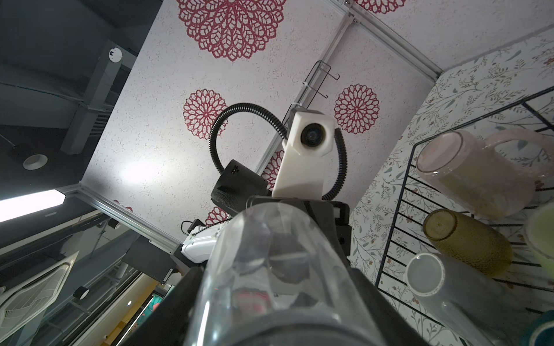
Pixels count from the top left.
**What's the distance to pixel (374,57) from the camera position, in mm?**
About 707 mm

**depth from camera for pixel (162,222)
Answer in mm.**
About 766 mm

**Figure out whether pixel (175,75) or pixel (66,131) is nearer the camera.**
Pixel (175,75)

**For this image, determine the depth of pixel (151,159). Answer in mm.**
About 731 mm

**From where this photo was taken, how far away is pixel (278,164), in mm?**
About 752 mm

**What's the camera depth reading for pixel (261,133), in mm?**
About 728 mm

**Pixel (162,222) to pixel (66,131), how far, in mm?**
About 2348 mm

